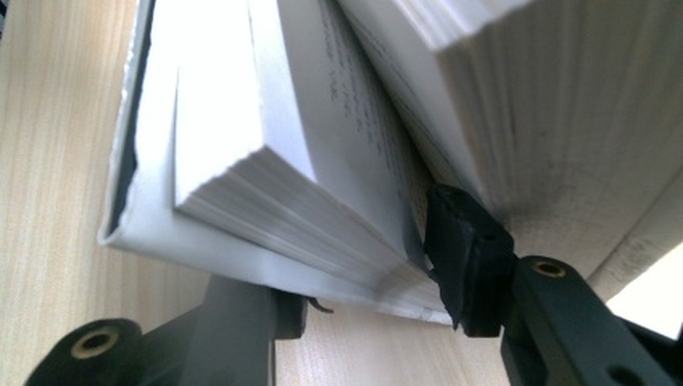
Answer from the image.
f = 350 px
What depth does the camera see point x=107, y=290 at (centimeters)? Its depth is about 15.9 centimeters.
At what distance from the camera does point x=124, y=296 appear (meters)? It's roughly 0.160 meters from the lens.
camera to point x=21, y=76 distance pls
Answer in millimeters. I'd say 194 millimeters.
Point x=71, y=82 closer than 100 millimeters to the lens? no
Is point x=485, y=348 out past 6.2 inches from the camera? yes
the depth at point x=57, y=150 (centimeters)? Estimated at 18.1 centimeters.
